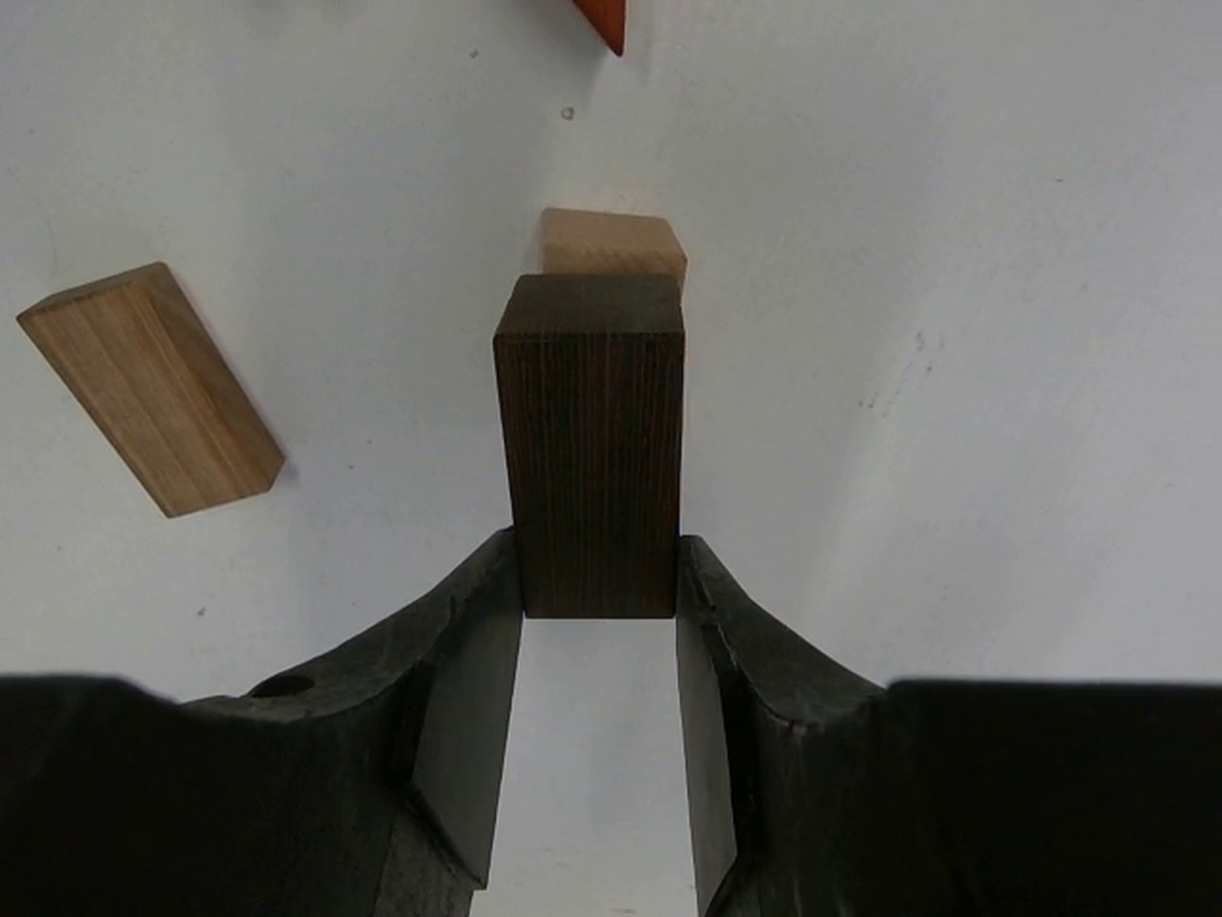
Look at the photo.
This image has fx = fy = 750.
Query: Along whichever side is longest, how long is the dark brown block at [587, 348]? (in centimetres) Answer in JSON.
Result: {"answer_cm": 6.5}
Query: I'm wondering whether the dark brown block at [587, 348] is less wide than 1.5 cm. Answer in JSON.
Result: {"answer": false}
